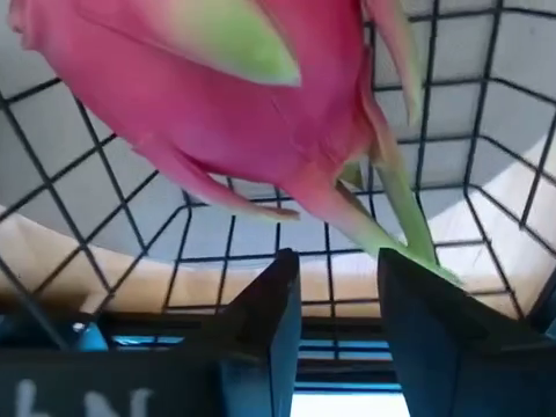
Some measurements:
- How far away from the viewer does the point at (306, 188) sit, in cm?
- 11.1 cm
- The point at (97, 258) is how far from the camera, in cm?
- 23.1 cm
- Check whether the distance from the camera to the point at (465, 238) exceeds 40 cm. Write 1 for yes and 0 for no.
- 0
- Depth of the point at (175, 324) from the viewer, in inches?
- 10.3 in
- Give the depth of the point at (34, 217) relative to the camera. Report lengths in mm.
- 220 mm
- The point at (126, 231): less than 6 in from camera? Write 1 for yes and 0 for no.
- 0
